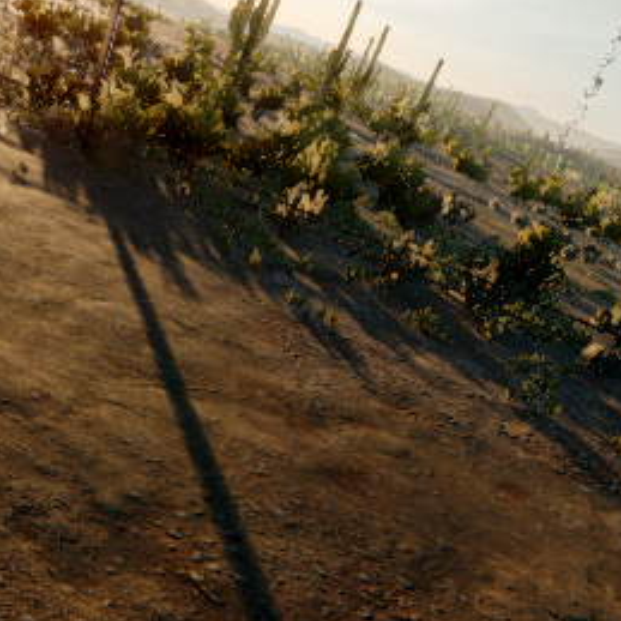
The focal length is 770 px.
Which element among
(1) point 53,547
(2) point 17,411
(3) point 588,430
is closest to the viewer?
(1) point 53,547

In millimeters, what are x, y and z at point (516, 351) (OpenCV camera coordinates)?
(4198, 1049, 17759)

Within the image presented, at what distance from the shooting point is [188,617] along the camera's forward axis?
193 inches

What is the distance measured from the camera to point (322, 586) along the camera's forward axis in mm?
6011

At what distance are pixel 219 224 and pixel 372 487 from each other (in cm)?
1018

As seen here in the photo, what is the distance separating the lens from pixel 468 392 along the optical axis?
1315 centimetres

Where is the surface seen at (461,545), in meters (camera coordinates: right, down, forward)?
(1.51, 2.39, 7.89)

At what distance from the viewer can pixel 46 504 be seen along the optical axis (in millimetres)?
5351

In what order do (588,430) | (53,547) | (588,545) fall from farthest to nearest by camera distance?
(588,430), (588,545), (53,547)

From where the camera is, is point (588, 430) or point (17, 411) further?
point (588, 430)

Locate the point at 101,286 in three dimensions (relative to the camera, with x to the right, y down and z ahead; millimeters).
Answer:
(-2836, -322, 10429)

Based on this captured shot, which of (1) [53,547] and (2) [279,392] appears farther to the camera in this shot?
(2) [279,392]

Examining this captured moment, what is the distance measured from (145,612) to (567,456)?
868 cm

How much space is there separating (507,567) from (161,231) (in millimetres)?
9172

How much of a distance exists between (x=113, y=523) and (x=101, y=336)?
365 centimetres

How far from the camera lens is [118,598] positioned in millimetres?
4780

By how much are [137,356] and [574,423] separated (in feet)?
27.4

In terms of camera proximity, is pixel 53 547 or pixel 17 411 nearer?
pixel 53 547

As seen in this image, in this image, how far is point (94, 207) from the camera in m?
14.1

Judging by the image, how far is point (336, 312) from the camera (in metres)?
13.4

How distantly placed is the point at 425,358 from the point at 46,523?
31.9 ft

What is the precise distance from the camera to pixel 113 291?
34.3ft

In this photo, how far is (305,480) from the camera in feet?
25.2
